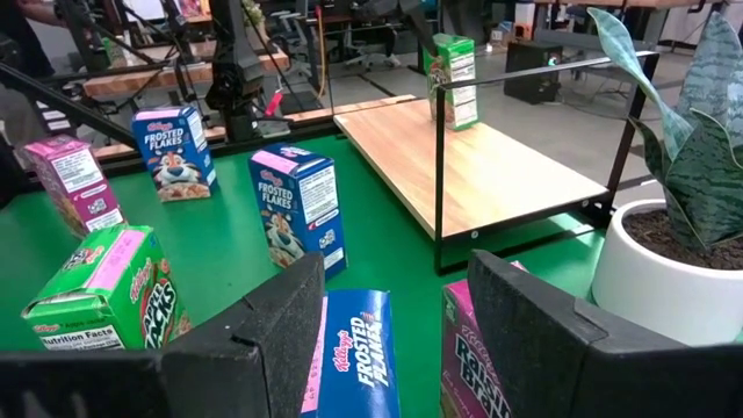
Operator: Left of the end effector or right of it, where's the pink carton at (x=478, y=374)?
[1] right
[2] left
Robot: 1
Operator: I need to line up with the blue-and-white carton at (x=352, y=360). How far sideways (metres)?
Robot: left by 0.017 m
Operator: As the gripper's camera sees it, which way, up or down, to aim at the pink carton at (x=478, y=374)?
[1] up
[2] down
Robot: 2
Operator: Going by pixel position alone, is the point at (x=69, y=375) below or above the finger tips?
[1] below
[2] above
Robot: 1
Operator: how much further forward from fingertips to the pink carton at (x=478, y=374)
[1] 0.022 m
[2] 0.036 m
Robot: 2
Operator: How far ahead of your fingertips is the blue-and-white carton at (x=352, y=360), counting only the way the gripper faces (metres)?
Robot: 0.017 m
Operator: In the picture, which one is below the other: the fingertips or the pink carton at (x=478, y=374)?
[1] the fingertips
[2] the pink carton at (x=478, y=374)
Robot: 2
